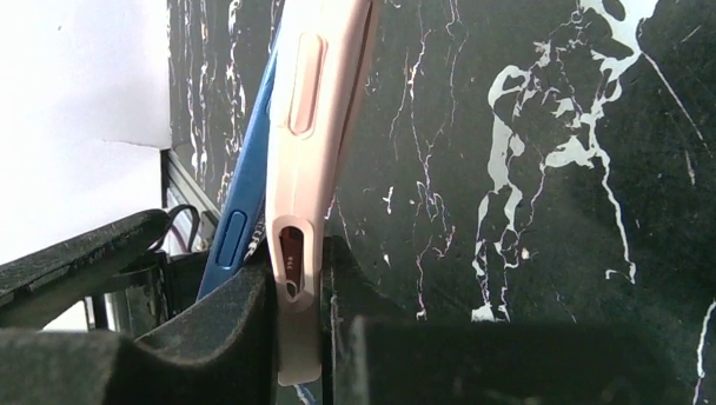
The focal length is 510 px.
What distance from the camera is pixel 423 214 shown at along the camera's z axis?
0.26m

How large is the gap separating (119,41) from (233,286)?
655mm

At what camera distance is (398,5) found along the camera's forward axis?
25.2 centimetres

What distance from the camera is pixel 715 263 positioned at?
0.496ft

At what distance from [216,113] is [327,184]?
0.45m

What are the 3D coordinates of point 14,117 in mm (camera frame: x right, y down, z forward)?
(-434, -108, 613)

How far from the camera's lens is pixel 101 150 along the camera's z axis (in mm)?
684

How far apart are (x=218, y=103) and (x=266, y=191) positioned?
440mm

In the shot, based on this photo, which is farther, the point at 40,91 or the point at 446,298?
the point at 40,91

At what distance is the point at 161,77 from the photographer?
0.69m

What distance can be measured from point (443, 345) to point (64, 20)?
0.72 m

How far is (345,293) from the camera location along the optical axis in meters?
0.10

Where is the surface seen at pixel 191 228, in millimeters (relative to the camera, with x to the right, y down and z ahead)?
(-207, 33, 622)

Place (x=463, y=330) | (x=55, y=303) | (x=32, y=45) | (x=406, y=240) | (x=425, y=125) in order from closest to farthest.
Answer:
(x=463, y=330)
(x=55, y=303)
(x=425, y=125)
(x=406, y=240)
(x=32, y=45)

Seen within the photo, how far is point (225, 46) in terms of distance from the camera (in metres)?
0.47

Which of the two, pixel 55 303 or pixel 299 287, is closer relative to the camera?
pixel 299 287

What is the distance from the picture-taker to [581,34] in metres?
0.17

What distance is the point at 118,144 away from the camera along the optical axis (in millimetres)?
693

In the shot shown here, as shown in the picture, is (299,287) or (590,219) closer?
(299,287)

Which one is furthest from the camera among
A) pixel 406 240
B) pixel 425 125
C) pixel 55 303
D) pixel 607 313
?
pixel 406 240

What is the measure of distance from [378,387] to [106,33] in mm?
716

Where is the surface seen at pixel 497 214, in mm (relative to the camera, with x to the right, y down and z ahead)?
(58, 5, 217)
